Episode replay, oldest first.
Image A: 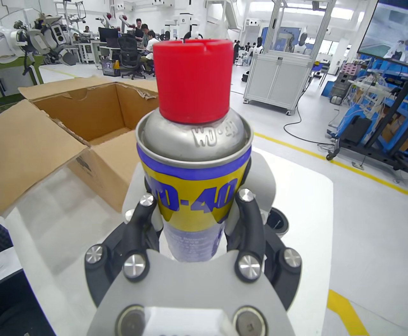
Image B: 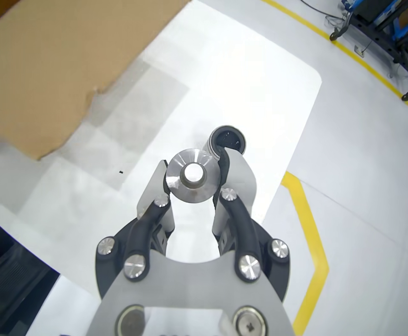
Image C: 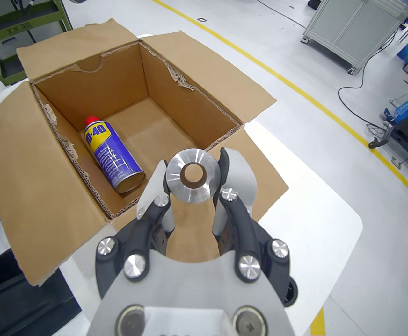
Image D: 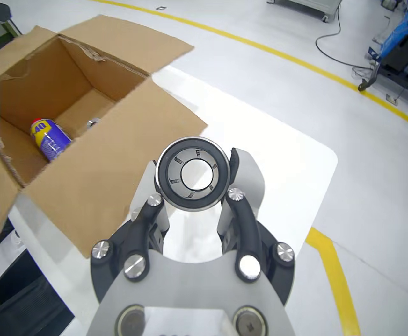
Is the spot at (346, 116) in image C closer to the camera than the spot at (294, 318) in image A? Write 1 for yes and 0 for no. 0
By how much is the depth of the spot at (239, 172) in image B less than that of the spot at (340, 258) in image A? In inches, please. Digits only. 28.7
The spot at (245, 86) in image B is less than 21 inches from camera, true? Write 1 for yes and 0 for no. 1
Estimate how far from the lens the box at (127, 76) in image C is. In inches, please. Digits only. 14.4
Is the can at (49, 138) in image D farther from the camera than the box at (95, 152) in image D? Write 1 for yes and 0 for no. 1
